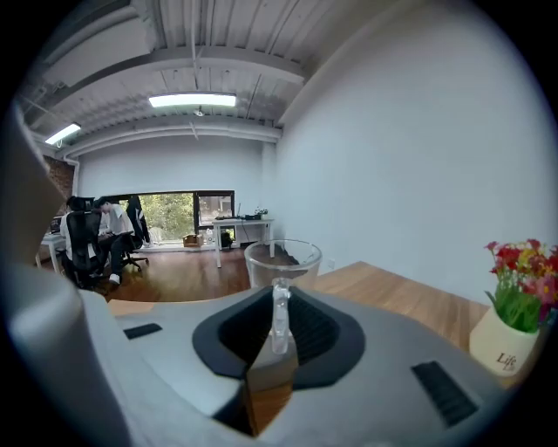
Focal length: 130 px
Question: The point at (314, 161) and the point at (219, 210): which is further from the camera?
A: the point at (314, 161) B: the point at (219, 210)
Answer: B

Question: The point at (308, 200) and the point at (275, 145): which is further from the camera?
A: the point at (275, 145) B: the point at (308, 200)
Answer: A

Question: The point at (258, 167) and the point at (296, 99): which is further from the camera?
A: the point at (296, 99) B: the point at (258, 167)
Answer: B

